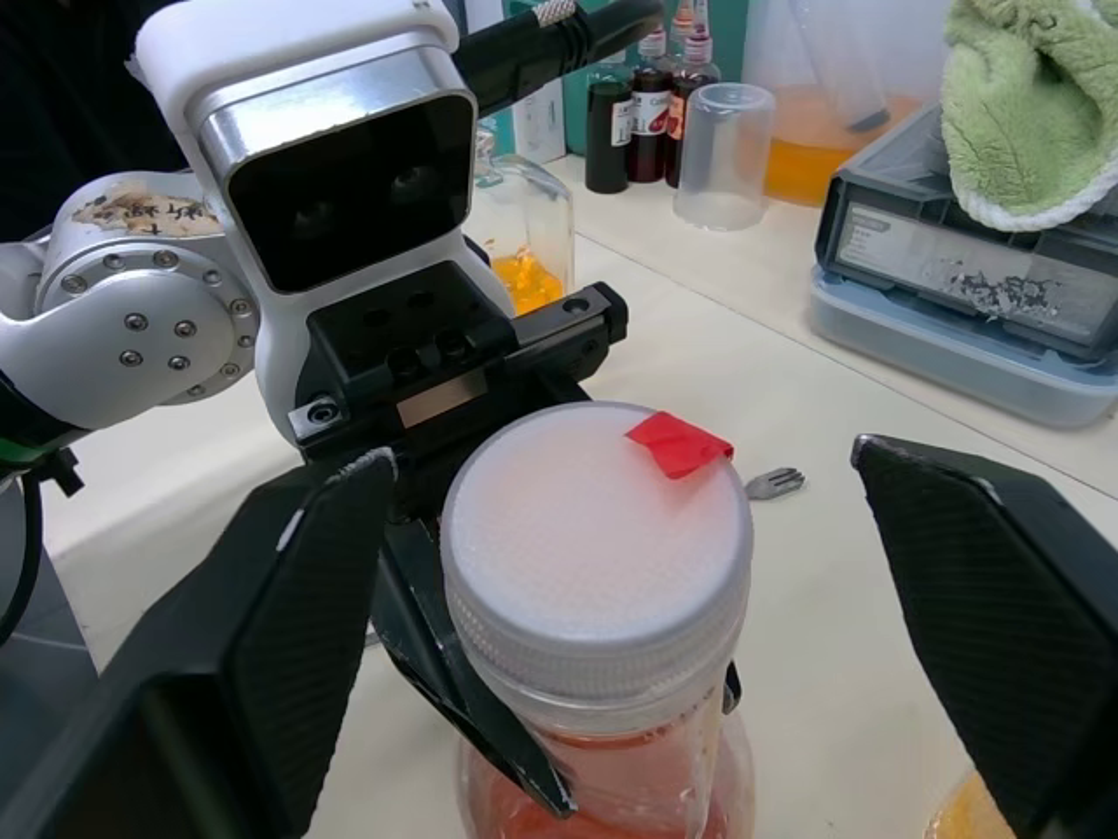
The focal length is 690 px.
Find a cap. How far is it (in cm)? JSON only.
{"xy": [596, 572], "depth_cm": 8.3}
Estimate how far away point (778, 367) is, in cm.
40.6
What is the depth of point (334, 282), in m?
0.13
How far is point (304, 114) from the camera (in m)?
0.10
